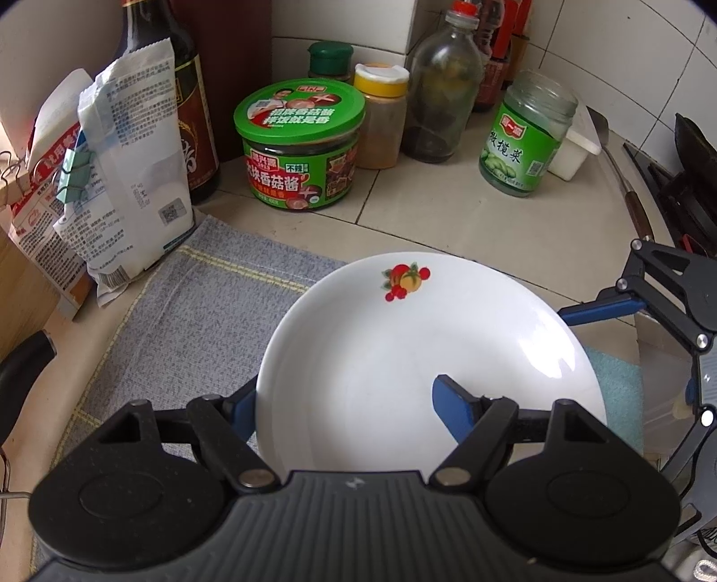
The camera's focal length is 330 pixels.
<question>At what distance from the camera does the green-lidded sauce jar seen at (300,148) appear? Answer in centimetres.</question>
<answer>I'd estimate 21.3 cm.</answer>
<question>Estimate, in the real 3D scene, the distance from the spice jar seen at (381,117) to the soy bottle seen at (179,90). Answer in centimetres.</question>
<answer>Close to 17.0 cm.</answer>
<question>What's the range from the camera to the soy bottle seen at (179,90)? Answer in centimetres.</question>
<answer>Close to 17.4 cm.</answer>
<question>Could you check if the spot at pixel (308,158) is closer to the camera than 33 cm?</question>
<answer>yep</answer>
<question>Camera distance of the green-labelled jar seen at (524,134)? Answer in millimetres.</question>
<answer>Around 250 mm.</answer>
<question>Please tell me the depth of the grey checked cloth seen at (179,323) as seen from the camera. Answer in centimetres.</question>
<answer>Estimated at 20.7 cm.</answer>
